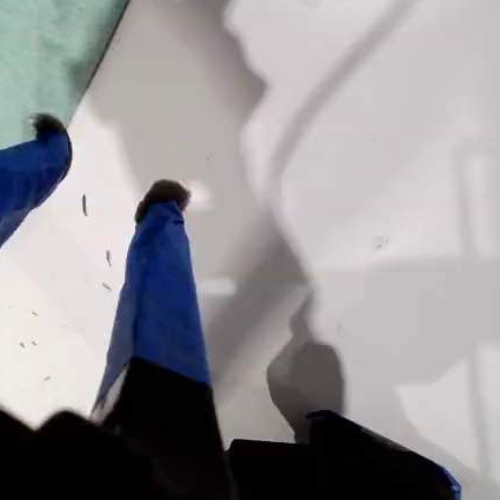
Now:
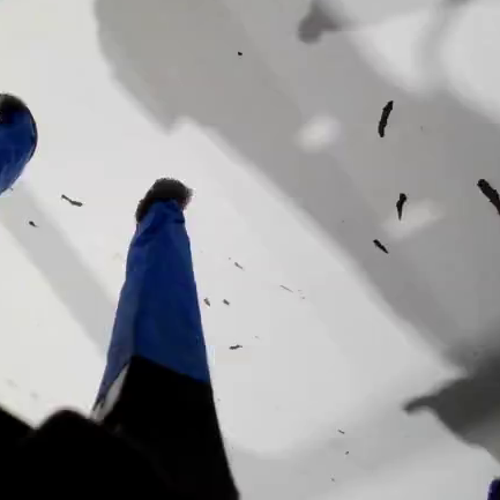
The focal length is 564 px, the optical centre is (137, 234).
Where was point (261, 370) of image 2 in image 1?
[57, 381]
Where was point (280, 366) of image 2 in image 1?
[68, 375]
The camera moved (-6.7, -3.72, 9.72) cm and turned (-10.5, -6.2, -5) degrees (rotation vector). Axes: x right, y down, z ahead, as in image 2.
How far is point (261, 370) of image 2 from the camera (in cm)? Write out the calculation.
In image 1: (57, 381)
Lens distortion: small
With the camera's turn undone = (57, 381) rotated by (10.5, 6.2, 5) degrees = (112, 269)
Disparity in x = 112 - 261 = -149 px
Pixels from centre = 112 - 137 = -25 px
Depth = (focal length · move right - pixels from centre · move ahead) / disparity = (564 · (-6.7) - (-25) · 9.72) / (-149) = (-3778.8 - (-243)) / (-149) = -3535.8 / (-149) = 23.7 cm
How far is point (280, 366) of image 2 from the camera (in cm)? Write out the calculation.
In image 1: (68, 375)
Lens distortion: small
With the camera's turn undone = (68, 375) rotated by (10.5, 6.2, 5) degrees = (123, 265)
Disparity in x = 123 - 280 = -157 px
Pixels from centre = 123 - 137 = -14 px
Depth = (focal length · move right - pixels from centre · move ahead) / disparity = (564 · (-6.7) - (-14) · 9.72) / (-157) = (-3778.8 - (-136.08)) / (-157) = -3642.72 / (-157) = 23.2 cm
